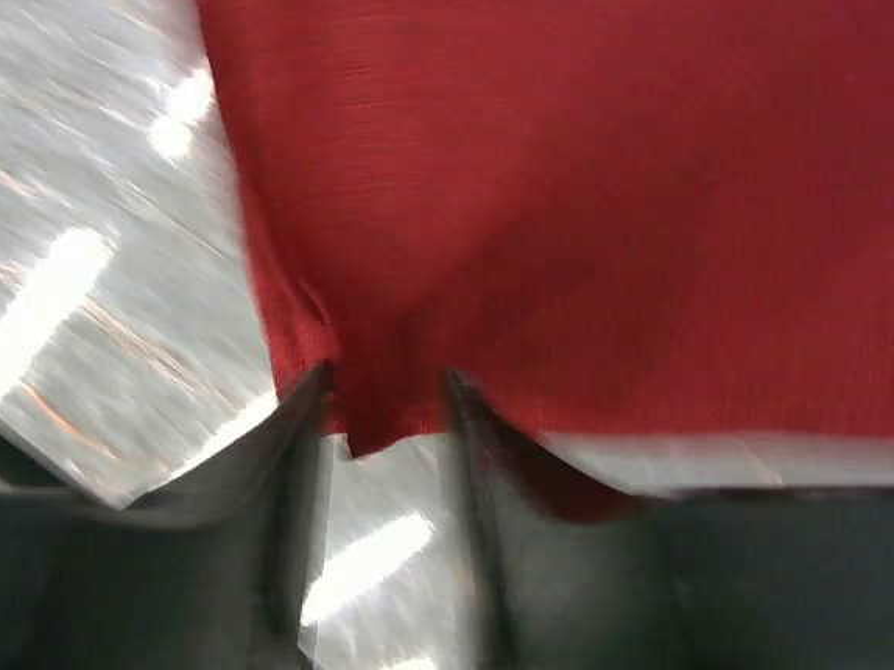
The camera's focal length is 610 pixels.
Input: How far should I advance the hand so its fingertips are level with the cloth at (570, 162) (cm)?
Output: Around 2.7 cm forward.
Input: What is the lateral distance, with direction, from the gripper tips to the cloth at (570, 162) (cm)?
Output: It's 4.1 cm to the right.
